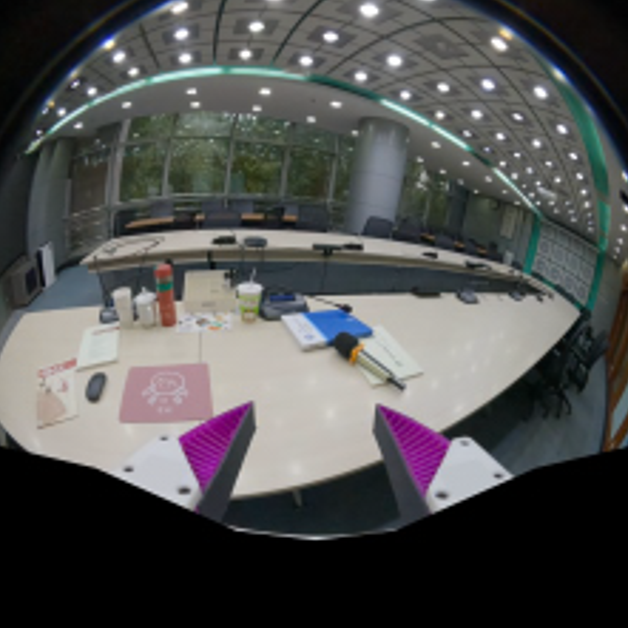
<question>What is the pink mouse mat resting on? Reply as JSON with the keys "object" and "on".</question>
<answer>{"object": "pink mouse mat", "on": "pale table"}</answer>
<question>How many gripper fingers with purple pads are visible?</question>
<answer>Two fingers</answer>
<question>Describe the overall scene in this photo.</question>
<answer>This is a large meeting room with long pale tables, a ceiling full of small bright lights, and tall windows with trees outside. The nearest table holds a mouse, a mouse mat, bottles, a cup, a microphone and some booklets. Two gripper fingers with purple ridged pads reach in from the bottom.</answer>
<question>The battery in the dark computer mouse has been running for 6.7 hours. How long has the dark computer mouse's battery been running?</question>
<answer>6.7 hours</answer>
<question>From the camera's point of view, is the pale table near (424, 362) or the pink square mouse mat near (163, 393) farther away? Reply in plain English.</question>
<answer>My answer is the pale table.</answer>
<question>Give an estimate of the distance between the cup near (248, 296) and the pale table near (424, 362). I need it in m. Reply in plain English.</question>
<answer>Roughly 0.7 meters in a straight line.</answer>
